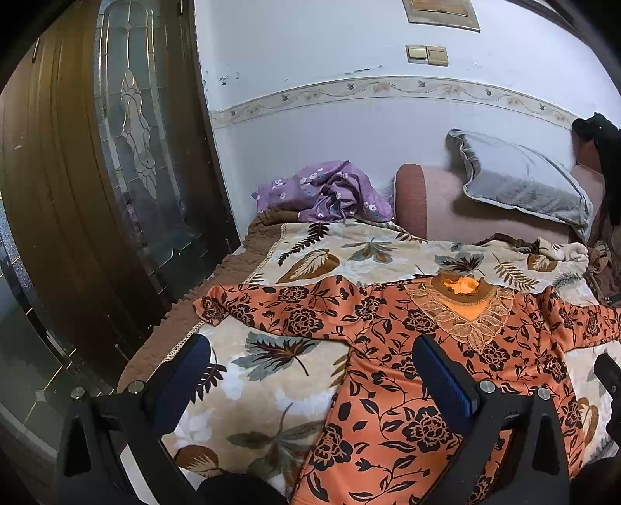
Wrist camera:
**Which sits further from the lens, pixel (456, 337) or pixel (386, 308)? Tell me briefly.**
Seen from the camera, of pixel (386, 308) and pixel (456, 337) the further one is pixel (386, 308).

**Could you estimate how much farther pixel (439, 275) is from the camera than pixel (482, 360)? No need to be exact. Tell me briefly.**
Relative to the camera, pixel (439, 275) is deeper than pixel (482, 360) by 19 centimeters.

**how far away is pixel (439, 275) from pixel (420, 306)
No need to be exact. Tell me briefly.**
Straight-line distance, pixel (420, 306) to pixel (439, 275): 11 centimeters.

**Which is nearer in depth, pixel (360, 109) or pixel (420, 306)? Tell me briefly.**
Looking at pixel (360, 109) and pixel (420, 306), the camera sits closer to pixel (420, 306).

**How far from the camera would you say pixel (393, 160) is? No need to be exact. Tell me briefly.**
Along the camera's viewing axis, pixel (393, 160) is 89 centimeters out.

